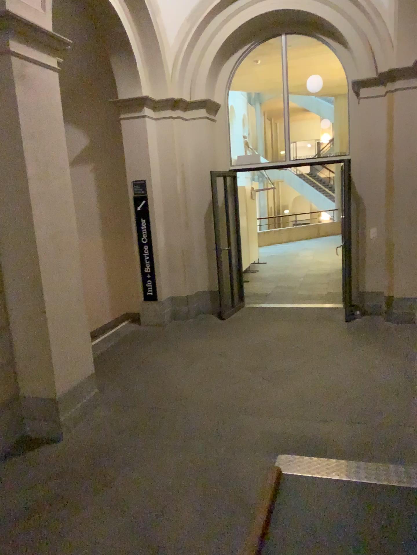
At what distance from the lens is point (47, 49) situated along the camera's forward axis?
353cm

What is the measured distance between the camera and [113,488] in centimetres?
297

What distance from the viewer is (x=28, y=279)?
11.6 ft

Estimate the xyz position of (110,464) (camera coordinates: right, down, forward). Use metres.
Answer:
(-0.69, 1.32, 3.24)

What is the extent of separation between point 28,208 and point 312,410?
2757mm

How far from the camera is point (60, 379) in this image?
3686 mm

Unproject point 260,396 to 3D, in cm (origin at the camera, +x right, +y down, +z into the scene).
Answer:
(46, 109, 413)

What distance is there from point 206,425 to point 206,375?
100 cm

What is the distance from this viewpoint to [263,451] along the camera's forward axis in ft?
10.8

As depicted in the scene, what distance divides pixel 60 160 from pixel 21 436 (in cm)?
218

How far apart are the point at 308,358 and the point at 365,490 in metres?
2.24

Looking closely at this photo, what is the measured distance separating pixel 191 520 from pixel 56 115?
119 inches

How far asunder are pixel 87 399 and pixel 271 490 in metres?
2.14

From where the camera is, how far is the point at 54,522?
8.88 ft

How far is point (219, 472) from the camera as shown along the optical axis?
120 inches

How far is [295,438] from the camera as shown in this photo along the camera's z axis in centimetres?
340

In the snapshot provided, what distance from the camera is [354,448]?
126 inches

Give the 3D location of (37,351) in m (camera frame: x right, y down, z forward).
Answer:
(-1.36, 0.60, 3.64)
